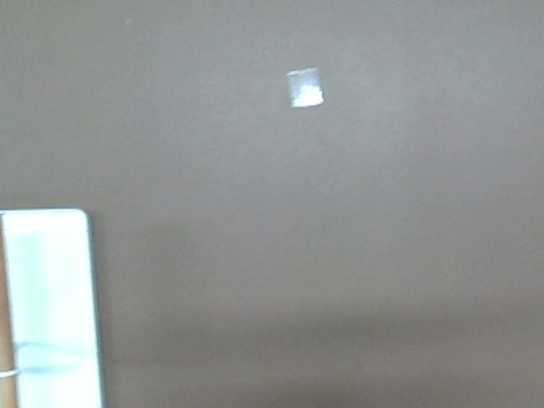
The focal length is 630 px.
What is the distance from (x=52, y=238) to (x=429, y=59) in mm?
364

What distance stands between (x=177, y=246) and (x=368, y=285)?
0.172m

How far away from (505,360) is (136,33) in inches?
17.02

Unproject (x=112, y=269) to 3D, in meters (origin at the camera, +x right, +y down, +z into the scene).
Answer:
(-0.140, 0.059, 0.578)

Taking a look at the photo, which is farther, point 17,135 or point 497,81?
point 17,135

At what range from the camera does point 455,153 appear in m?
0.535

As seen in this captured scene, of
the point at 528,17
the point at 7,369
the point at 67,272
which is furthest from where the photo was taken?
the point at 67,272

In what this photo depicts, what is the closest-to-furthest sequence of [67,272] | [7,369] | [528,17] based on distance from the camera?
[7,369], [528,17], [67,272]

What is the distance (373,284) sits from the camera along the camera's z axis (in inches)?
21.59

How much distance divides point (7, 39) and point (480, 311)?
0.474 metres

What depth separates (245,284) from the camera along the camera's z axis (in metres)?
0.563

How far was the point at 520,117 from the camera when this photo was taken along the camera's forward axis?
1.729 ft

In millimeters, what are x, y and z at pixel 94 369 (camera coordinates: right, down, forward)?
(-157, 150, 578)

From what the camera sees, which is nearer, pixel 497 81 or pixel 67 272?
pixel 497 81

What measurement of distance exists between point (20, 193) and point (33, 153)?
0.038m

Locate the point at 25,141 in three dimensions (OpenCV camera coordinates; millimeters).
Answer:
(-212, -53, 584)

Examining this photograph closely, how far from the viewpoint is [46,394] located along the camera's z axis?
23.01 inches

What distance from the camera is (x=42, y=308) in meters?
0.582

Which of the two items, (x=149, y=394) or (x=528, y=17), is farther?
(x=149, y=394)

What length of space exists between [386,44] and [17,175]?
13.45 inches

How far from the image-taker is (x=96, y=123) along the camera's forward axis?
57.5 centimetres

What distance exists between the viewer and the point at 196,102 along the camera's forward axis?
1.848 ft

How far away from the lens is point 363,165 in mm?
546
